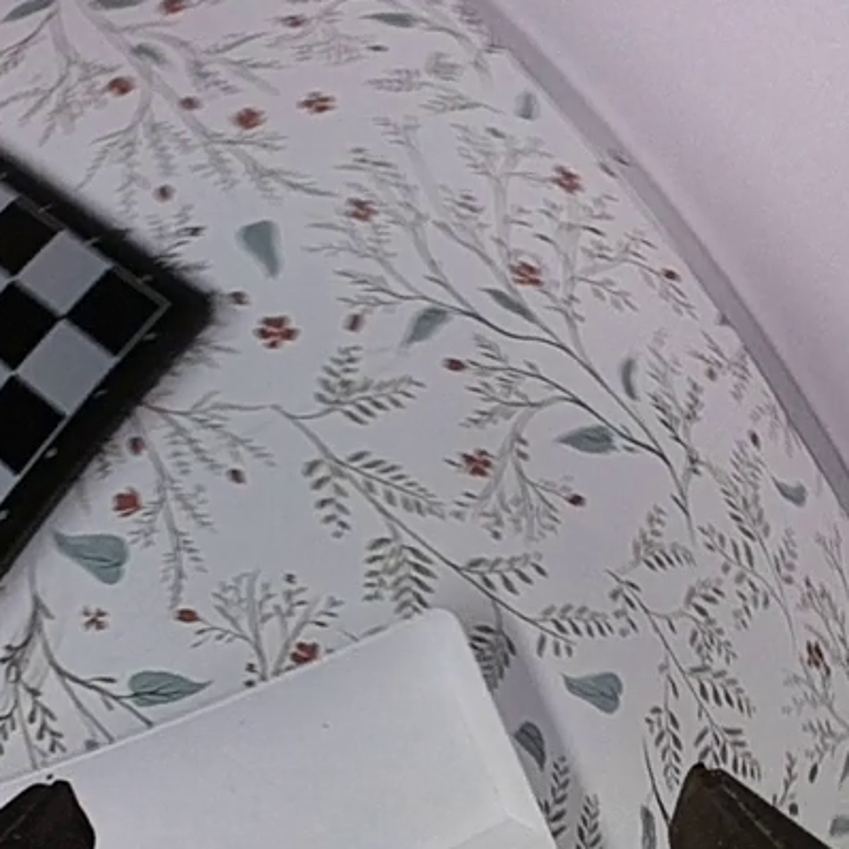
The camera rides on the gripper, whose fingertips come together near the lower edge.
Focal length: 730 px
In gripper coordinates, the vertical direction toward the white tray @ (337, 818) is down.
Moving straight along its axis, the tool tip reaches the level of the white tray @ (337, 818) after 11.8 cm.
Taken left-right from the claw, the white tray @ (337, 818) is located 1.3 cm to the left.
